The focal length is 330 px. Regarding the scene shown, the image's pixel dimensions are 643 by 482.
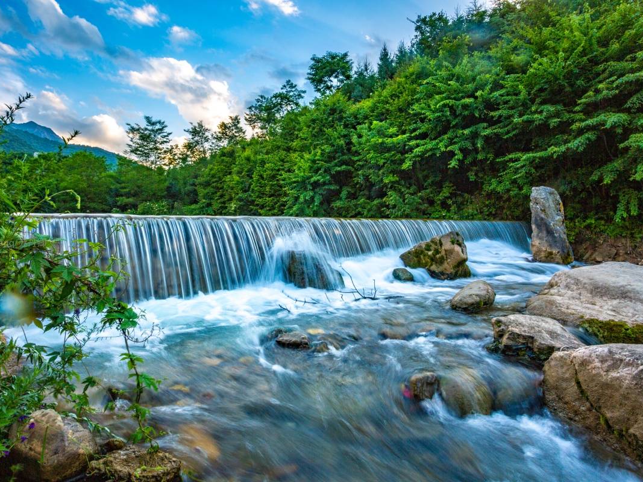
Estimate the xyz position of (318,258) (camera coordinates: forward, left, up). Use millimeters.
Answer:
(7417, 79, -379)

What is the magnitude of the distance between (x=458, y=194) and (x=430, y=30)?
66.2 ft

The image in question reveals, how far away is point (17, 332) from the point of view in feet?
13.4

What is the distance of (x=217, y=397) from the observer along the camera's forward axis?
2.89 m

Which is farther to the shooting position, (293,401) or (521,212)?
(521,212)

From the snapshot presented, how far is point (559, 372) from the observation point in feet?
9.39

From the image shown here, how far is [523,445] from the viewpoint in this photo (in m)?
2.55

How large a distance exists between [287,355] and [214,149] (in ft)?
149

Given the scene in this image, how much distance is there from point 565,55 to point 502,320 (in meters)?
10.8

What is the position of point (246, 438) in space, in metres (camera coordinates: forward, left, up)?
(2.38, 0.55, -1.43)

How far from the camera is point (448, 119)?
45.7 feet

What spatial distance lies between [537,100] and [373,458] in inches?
493

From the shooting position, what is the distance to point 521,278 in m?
8.08

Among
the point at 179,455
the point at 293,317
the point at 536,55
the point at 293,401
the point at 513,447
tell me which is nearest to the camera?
the point at 179,455

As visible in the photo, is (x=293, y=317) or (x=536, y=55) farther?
(x=536, y=55)

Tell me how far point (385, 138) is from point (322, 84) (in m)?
20.8

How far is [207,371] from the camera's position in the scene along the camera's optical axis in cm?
339

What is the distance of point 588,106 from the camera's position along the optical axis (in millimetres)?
10397

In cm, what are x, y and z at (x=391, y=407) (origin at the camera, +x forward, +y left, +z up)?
(292, -60, -145)

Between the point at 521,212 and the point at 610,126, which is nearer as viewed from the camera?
the point at 610,126

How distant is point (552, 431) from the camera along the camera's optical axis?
105 inches

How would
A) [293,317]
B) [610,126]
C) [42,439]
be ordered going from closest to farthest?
1. [42,439]
2. [293,317]
3. [610,126]

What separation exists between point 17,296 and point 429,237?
1022 cm
